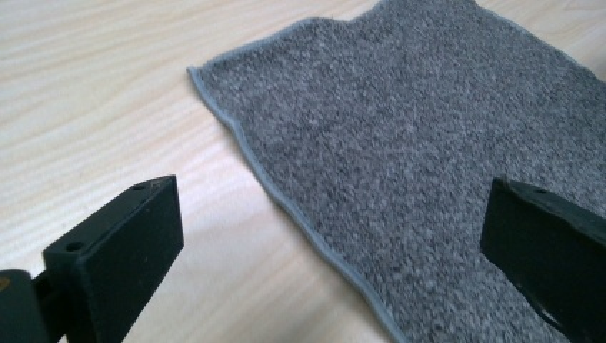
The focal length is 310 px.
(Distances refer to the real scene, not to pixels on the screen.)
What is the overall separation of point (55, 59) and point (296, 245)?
0.635ft

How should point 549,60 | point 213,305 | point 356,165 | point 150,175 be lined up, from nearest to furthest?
point 213,305
point 150,175
point 356,165
point 549,60

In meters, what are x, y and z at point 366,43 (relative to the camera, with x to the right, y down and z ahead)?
(0.050, -0.102, 0.246)

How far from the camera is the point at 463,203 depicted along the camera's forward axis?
17.9 centimetres

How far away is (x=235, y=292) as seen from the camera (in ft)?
0.457

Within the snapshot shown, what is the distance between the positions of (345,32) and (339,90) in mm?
67

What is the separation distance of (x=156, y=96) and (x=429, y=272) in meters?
0.186

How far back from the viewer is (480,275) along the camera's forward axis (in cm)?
15.8

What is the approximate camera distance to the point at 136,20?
0.225 m

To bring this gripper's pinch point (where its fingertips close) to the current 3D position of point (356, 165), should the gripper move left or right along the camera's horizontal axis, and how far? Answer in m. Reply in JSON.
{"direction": "right", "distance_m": 0.022}

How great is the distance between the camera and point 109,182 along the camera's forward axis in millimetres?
158

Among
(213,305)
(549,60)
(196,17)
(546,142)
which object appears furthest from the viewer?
(549,60)

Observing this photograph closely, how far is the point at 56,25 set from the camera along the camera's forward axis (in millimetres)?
213

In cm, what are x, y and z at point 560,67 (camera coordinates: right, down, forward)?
(22.0, -8.9, 26.2)

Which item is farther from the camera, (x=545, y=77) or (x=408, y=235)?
(x=545, y=77)

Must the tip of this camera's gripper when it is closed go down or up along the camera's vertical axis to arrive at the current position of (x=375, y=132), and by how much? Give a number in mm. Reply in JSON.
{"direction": "up", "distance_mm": 33}

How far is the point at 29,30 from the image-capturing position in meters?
0.206

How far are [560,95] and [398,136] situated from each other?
15.4cm

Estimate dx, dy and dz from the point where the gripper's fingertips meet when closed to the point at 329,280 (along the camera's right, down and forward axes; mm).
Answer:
(3, 44, 34)

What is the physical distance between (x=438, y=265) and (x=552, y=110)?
0.551ft

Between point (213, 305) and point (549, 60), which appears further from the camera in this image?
point (549, 60)

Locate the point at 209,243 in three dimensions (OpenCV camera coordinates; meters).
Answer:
(-0.045, 0.035, 0.149)

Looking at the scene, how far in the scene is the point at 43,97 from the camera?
180mm

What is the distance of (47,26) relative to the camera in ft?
0.690

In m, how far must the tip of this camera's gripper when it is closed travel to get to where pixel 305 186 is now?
0.058

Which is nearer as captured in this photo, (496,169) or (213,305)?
(213,305)

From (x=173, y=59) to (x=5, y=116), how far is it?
9.8cm
